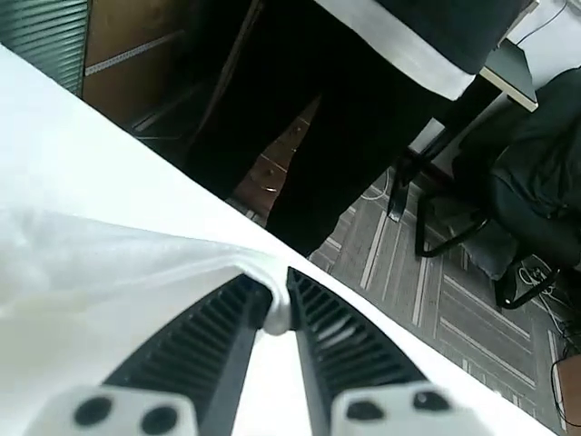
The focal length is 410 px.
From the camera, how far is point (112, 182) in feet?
1.201

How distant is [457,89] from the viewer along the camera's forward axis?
66.8 cm

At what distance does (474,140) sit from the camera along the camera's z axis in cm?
184.5

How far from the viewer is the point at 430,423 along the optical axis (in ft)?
0.234

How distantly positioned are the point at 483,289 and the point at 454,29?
143.1 centimetres

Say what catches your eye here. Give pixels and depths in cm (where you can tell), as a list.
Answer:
- white shirt (118, 272)
- office chair (508, 208): 161.1 cm

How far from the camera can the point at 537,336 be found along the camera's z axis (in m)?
1.753

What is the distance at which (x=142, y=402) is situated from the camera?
2.92 inches

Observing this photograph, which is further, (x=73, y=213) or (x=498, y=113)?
(x=498, y=113)

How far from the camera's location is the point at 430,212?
1.917 m

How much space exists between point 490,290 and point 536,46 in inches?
41.18

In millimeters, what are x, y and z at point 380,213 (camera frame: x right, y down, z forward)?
(347, -19, 1736)

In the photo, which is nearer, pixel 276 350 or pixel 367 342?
pixel 367 342

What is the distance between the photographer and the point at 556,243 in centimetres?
161.5

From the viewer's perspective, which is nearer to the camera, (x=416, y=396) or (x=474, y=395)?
(x=416, y=396)

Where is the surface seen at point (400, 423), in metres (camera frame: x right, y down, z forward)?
(0.018, 0.036, 0.072)

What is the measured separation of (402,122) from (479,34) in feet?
0.606

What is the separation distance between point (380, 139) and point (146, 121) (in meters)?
1.215
